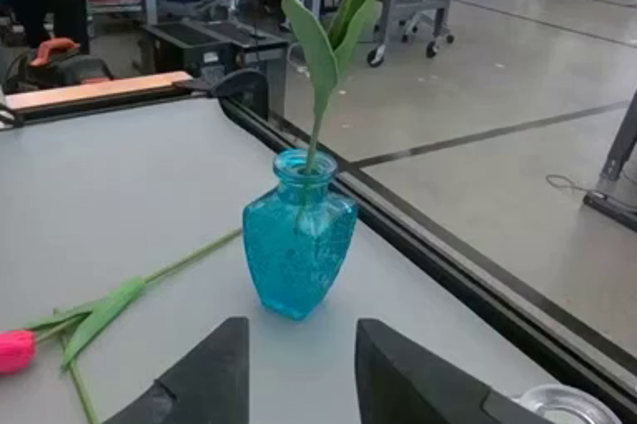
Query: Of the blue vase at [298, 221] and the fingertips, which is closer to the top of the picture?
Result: the blue vase at [298, 221]
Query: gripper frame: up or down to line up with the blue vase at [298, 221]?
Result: down
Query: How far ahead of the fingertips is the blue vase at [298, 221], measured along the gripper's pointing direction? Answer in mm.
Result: roughly 266 mm
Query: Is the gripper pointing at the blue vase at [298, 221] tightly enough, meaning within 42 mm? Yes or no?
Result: no
